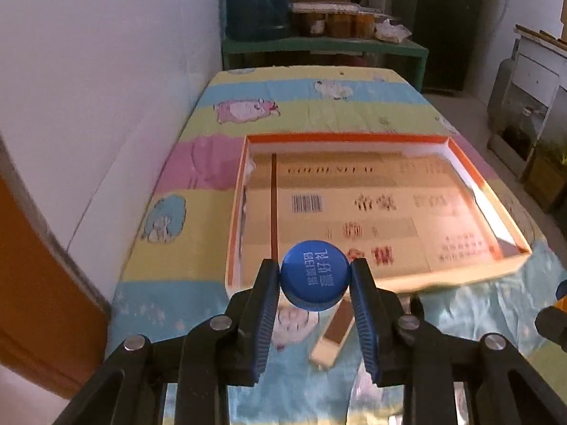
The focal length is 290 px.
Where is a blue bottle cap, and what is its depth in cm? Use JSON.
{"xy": [314, 274], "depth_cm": 11.3}
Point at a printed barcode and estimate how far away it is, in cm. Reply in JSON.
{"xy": [304, 204], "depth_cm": 31.1}
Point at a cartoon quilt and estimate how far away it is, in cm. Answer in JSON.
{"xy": [304, 420], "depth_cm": 15.7}
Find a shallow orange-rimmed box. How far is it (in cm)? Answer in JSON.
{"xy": [402, 201], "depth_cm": 32.5}
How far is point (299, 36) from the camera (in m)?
1.005
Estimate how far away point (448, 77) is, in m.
2.055
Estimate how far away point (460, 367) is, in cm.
6.3
